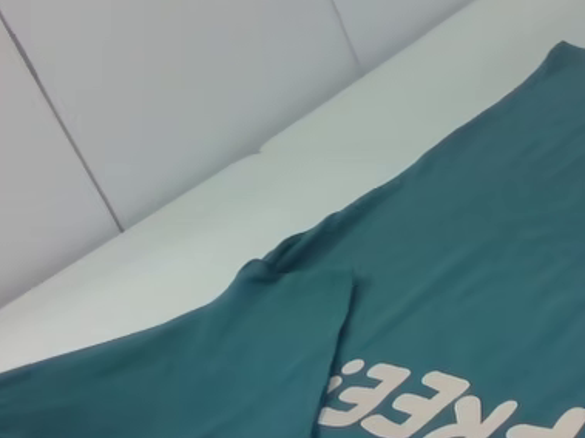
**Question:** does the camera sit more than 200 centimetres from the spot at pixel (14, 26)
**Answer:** Nope

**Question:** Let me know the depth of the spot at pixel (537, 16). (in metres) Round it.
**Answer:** 1.10 metres

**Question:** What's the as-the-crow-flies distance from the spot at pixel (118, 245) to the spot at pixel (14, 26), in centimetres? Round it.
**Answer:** 24 centimetres

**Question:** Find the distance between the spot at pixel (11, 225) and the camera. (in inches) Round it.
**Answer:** 39 inches

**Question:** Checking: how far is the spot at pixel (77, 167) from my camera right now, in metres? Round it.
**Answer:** 1.03 metres

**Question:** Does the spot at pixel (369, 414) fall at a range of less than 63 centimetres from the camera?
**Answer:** Yep

